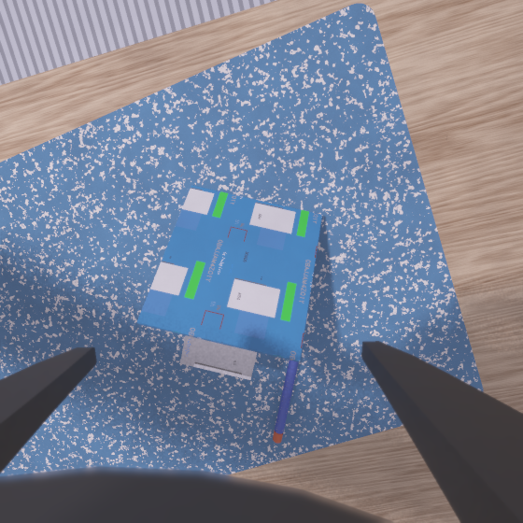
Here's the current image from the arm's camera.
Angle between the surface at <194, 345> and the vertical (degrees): 90
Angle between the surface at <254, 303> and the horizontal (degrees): 34
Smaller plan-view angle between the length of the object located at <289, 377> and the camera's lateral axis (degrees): 80
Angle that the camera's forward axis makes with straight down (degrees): 10
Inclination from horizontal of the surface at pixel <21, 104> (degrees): 0
